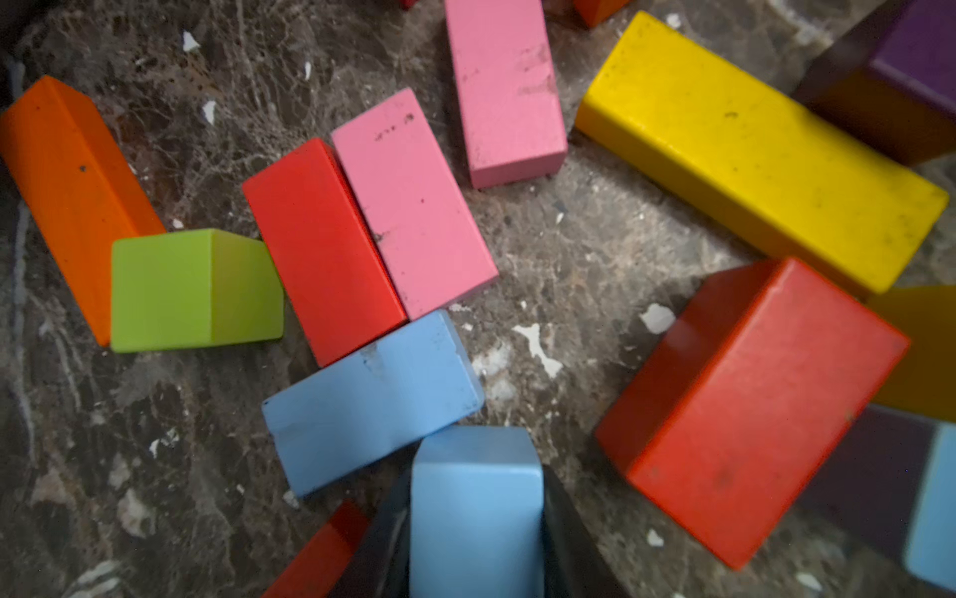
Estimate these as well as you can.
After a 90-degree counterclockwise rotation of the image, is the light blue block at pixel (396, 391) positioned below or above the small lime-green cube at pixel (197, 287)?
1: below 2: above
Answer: 2
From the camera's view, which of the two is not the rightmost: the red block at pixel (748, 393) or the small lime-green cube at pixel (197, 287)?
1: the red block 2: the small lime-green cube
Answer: 2
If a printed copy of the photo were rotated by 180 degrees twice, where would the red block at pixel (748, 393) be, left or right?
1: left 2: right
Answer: 2
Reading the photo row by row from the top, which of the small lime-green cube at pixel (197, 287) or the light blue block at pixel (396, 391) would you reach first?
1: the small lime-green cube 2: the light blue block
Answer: 1
